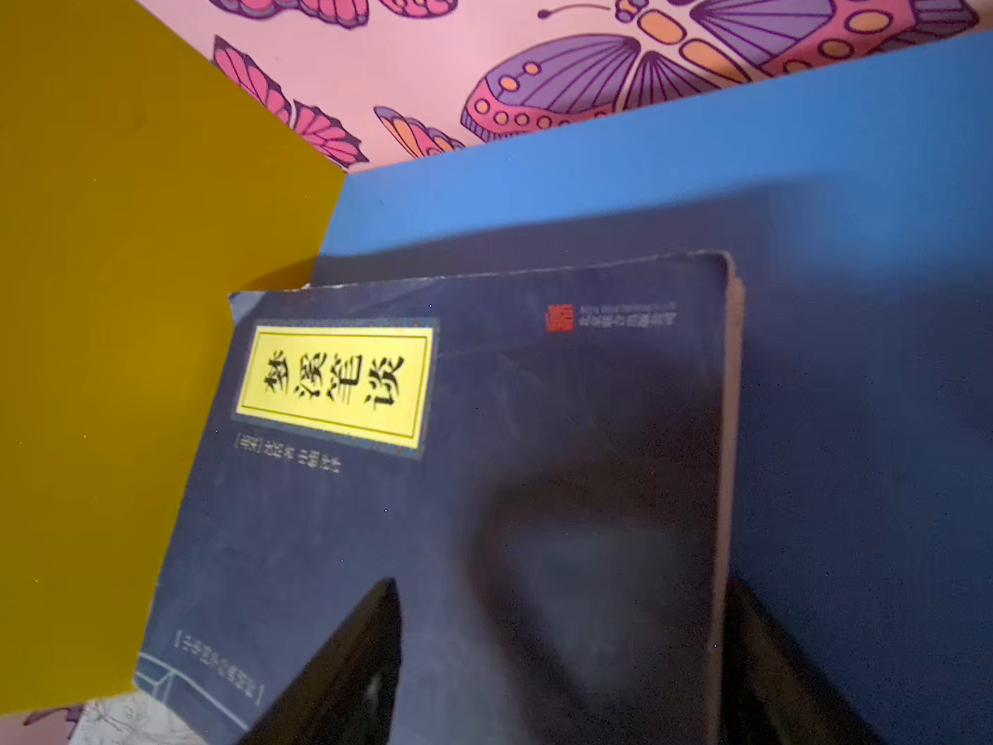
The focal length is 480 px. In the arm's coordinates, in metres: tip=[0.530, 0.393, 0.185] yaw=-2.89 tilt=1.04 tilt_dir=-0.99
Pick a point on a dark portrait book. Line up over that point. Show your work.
Dark portrait book: pixel (468, 437)
Where the gripper would land: (548, 606)
Error right in the image ≈ -0.018 m
Error up in the image ≈ 0.033 m
Image right, in the arm's axes = (cos(yaw), sin(yaw)) = (cos(-2.89), sin(-2.89)) = (-0.969, -0.249)
Image up, in the arm's axes = (-sin(yaw), cos(yaw)) = (0.249, -0.969)
Move = error right · image right + error up · image up = -0.018 · (-0.969, -0.249) + 0.033 · (0.249, -0.969) = (0.026, -0.027) m
Target = tip + move = (0.530, 0.393) + (0.026, -0.027) = (0.556, 0.366) m
Length of the move = √(0.026² + (-0.027)²) = 0.037 m
Lined up to begin with (within 0.02 m)? 0.037 ≥ 0.02, so no
